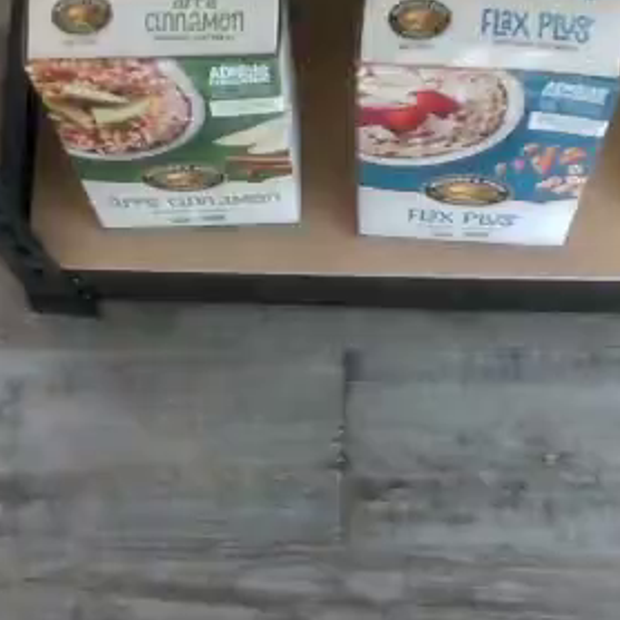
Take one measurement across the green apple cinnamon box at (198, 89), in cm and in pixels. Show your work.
Actual size ~ 12.8 cm
Edges: (36, 89), (293, 89)
Apparent size = 293 - 36 = 257 px
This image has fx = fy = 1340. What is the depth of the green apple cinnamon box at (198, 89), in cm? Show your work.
Distance from the camera = focal length * actual size / apparent size = 1340 * 12.8 / 257 = 66.7 cm
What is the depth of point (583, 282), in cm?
83.0
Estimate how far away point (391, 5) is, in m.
0.64
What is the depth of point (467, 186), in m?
0.74
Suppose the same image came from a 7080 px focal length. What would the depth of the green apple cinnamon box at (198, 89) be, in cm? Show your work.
Distance from the camera = focal length * actual size / apparent size = 7080 * 12.8 / 257 = 352.6 cm
